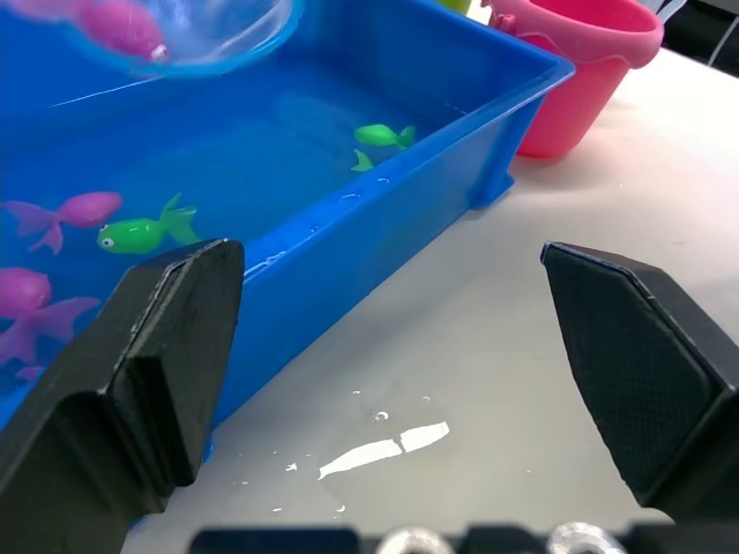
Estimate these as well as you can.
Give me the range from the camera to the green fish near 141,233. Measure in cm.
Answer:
19.0 centimetres.
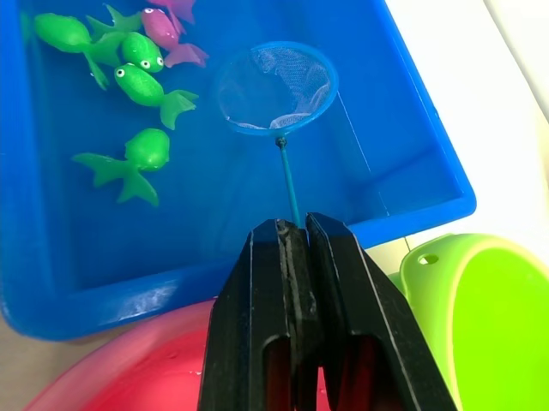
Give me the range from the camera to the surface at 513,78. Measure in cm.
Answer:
46.2 centimetres.
